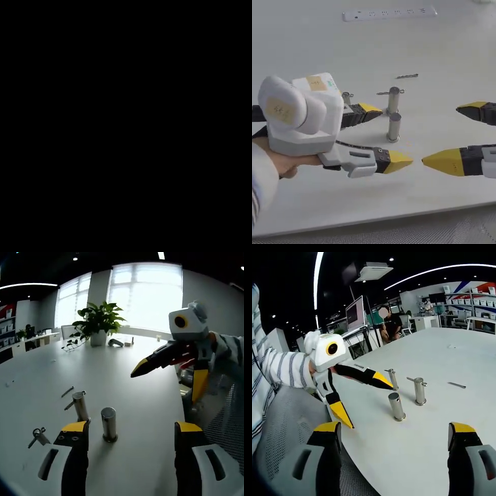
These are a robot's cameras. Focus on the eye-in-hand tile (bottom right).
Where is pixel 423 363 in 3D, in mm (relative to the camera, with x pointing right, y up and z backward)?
(188, 43, -381)

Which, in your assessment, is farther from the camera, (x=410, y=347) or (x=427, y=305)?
(x=427, y=305)

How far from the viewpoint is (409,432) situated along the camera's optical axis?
17.5cm

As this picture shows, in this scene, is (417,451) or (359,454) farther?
(359,454)

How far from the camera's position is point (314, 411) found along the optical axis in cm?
28.5

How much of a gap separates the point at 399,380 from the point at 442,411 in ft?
0.576

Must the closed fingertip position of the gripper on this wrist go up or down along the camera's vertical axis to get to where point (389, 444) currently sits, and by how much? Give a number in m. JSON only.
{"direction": "down", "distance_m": 0.066}

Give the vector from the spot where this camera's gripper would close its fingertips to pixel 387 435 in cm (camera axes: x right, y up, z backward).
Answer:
(0.2, -5.5, -6.4)

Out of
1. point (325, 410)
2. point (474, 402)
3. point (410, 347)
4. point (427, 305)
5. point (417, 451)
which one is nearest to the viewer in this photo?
point (417, 451)

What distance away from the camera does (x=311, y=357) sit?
0.638 ft

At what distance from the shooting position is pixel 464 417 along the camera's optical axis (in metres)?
0.143

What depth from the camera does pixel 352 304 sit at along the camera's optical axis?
77.7cm

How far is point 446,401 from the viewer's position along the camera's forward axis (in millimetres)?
198

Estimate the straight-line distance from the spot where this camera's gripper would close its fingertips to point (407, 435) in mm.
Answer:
79

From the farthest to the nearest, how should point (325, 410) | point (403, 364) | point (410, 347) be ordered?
point (410, 347), point (403, 364), point (325, 410)

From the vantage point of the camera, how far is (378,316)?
1.791 m

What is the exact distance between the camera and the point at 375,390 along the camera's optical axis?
0.328 m

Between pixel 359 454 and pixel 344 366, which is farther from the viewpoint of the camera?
pixel 344 366

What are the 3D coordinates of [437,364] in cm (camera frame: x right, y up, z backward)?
(22.5, 3.3, -33.6)

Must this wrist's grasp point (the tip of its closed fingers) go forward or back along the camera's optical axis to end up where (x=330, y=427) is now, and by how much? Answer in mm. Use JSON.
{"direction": "back", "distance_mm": 32}

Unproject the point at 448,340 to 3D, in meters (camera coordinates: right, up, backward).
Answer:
(0.452, 0.216, -0.529)

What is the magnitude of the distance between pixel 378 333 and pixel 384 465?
7.442ft

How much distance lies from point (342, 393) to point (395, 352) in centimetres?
35.5

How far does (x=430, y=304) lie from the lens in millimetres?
3196

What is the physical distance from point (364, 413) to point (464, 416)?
23.3 cm

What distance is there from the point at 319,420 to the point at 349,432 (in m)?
0.116
